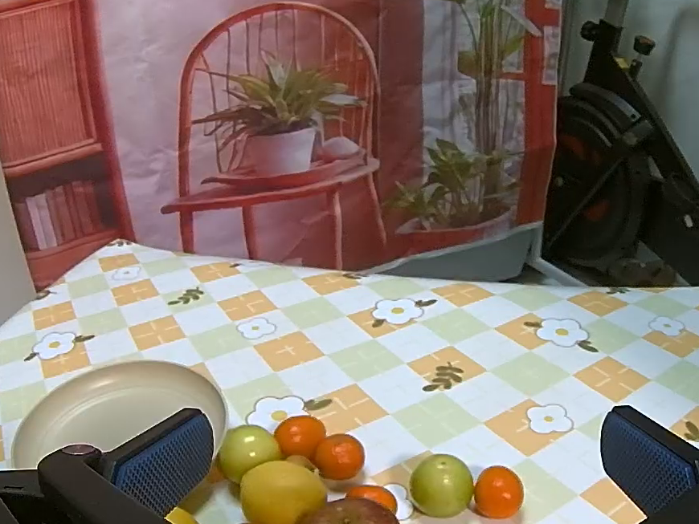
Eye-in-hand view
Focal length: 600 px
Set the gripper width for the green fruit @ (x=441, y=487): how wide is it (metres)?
0.044 metres
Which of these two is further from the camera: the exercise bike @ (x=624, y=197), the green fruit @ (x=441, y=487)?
the exercise bike
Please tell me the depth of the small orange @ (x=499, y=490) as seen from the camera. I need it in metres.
0.396 metres
